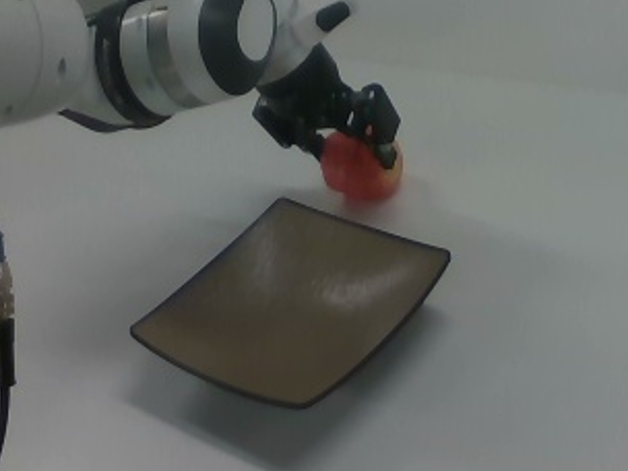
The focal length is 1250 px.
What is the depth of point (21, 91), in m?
0.76
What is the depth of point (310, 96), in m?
1.14
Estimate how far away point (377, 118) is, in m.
1.17
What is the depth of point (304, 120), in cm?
119.3
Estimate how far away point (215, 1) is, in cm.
98.3
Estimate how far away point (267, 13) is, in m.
1.03
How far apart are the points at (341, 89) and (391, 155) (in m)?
0.10
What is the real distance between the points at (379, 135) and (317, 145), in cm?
9.0
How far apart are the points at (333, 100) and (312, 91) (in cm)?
3.0
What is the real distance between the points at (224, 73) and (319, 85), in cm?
17.5
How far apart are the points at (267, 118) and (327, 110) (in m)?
0.07
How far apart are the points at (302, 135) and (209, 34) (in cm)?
26.8
